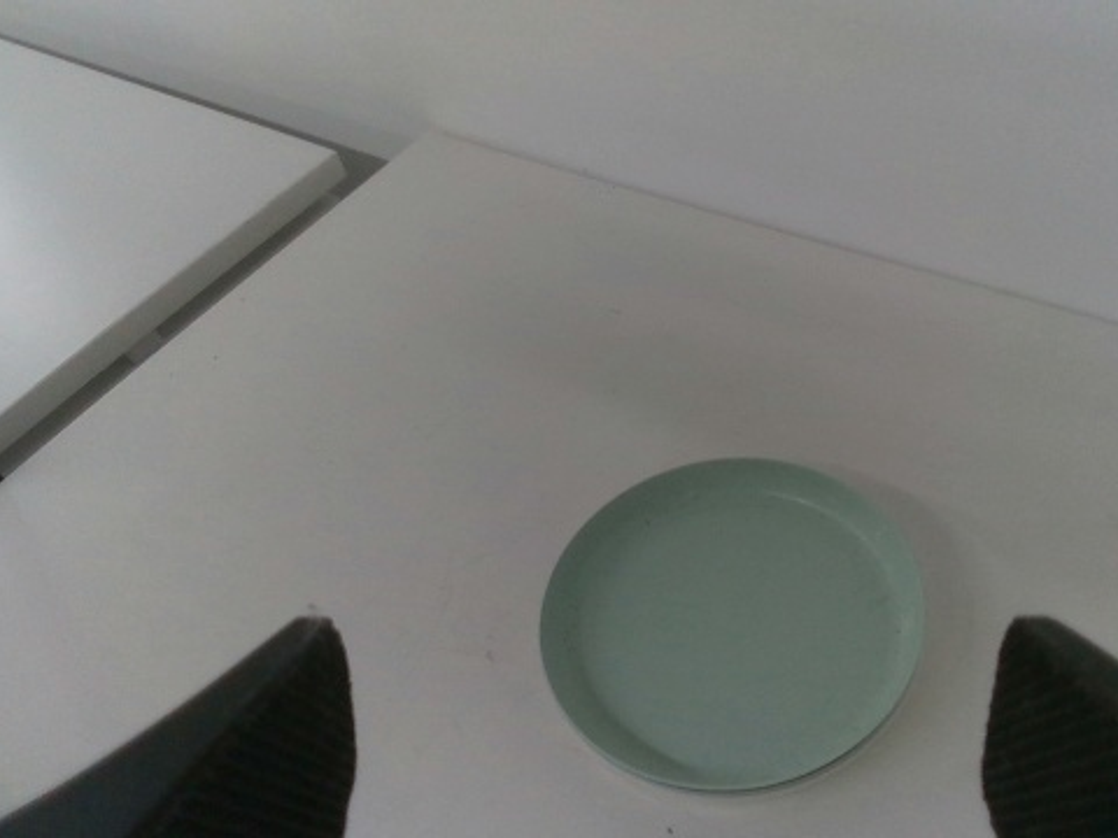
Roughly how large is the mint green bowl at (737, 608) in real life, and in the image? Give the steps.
Physical span ≈ 18.3 cm
Edges: (541, 625), (921, 625)
Span in pixels = 921 - 541 = 380 px
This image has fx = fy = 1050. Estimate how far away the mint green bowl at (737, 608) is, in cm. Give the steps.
Depth = focal length * physical span / span in pixels = 1050 * 18.3 / 380 = 50.6 cm
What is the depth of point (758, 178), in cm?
71.2
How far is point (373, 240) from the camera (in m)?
0.805
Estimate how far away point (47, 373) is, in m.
0.748
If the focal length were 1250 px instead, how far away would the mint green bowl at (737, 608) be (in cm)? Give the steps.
Depth = focal length * physical span / span in pixels = 1250 * 18.3 / 380 = 60.2 cm
